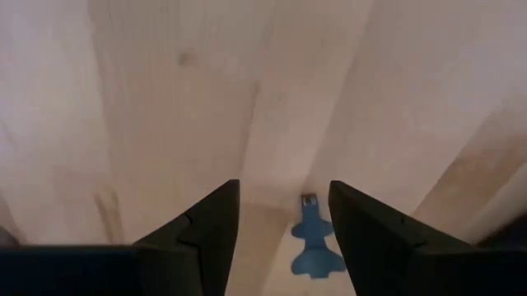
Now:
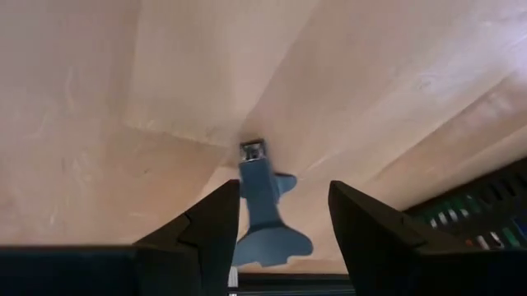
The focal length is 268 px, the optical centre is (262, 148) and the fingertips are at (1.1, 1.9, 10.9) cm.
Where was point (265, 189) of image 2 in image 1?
[318, 226]
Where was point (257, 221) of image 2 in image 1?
[309, 245]
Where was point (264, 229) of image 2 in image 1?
[313, 251]
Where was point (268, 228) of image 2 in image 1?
[316, 250]
